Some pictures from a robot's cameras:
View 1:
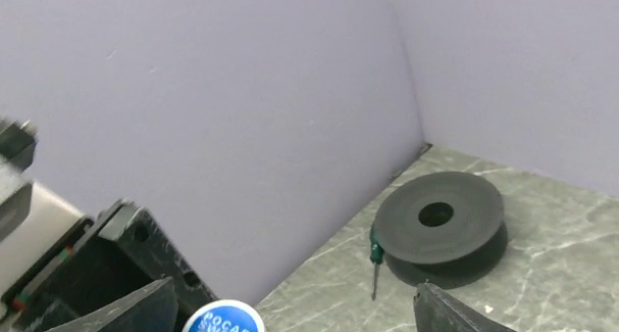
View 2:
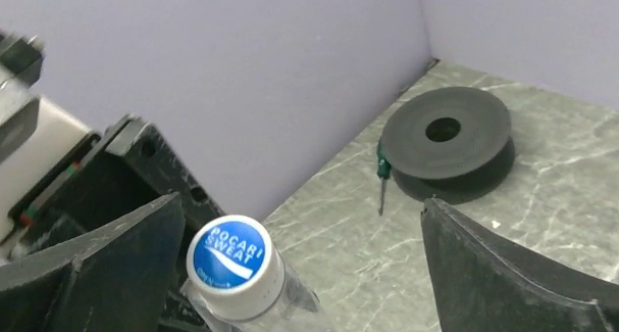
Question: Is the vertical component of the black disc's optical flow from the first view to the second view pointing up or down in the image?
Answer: Up.

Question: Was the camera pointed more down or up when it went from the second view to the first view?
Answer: Up.

